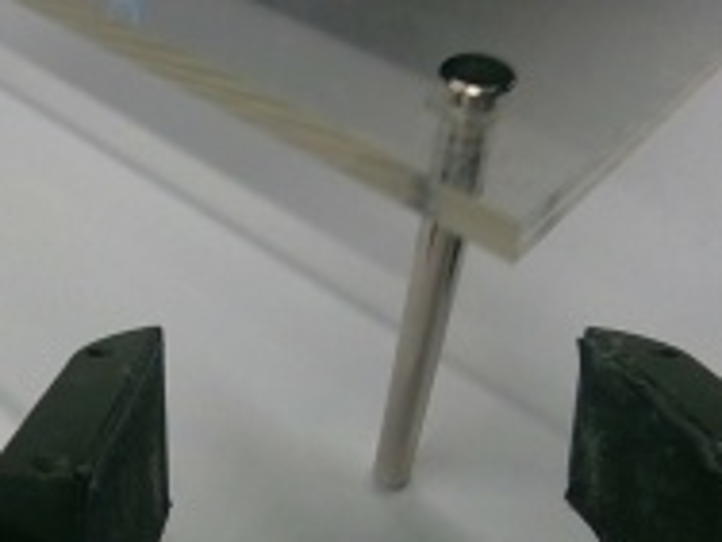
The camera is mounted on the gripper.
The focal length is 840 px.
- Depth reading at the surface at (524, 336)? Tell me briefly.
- It's about 14.9 centimetres away.
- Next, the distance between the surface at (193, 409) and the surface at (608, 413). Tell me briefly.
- 7.8 centimetres
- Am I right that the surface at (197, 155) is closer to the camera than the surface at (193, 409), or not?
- no
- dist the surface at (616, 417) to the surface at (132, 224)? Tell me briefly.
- approx 11.4 centimetres
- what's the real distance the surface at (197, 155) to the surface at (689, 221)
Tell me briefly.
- My estimate is 10.0 centimetres.
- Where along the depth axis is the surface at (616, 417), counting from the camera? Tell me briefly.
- Close to 8.6 centimetres.
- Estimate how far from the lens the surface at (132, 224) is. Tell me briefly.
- Somewhere near 17.0 centimetres.
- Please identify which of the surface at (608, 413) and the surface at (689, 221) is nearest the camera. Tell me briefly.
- That would be the surface at (608, 413).
